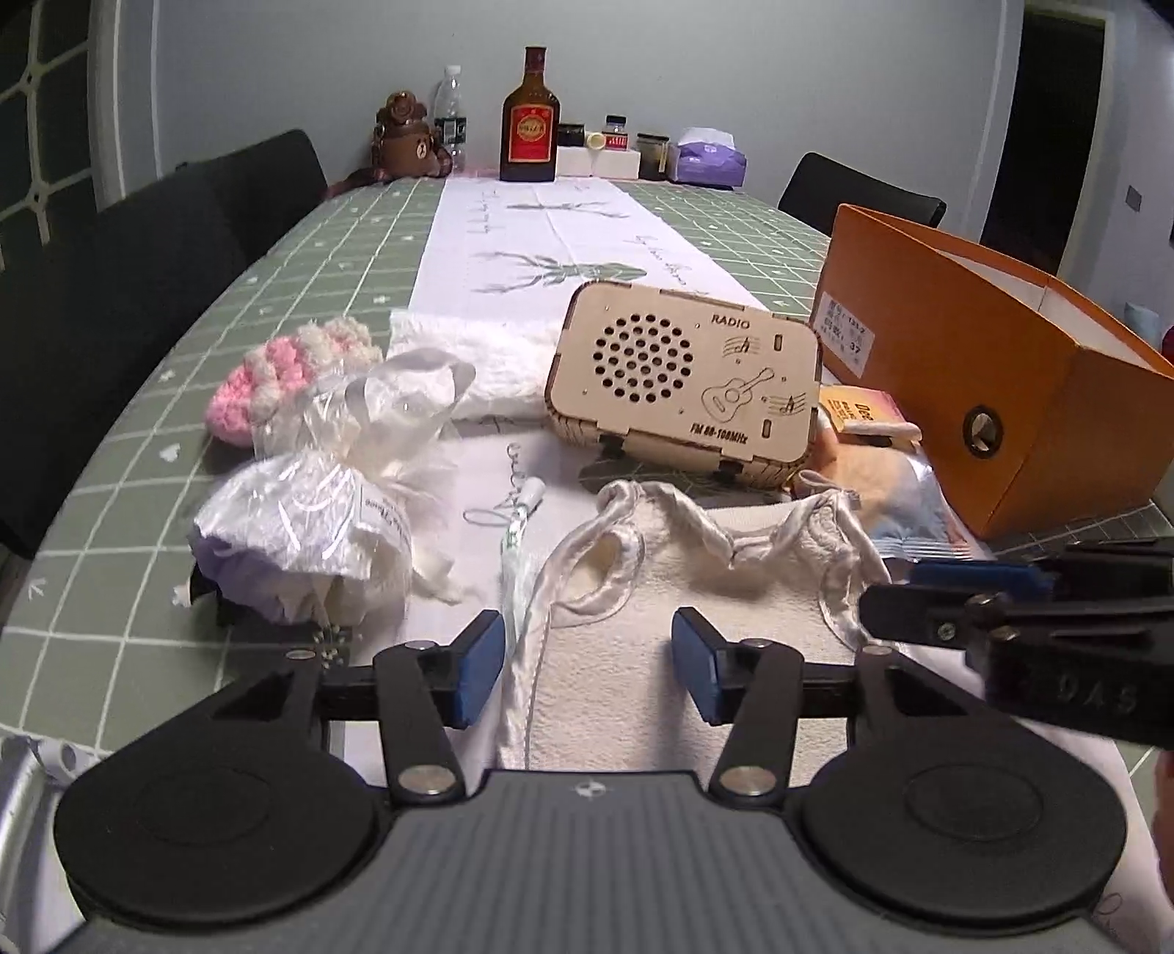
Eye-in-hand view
### Choose farther or closer: relative to the camera, which way must the wooden radio move to reach the tissue box at pixel (709, 155)?
A. closer
B. farther
B

### Which direction in the image, down or up, should the tissue box at pixel (709, 155) be moved toward the wooden radio?
A. up
B. down
B

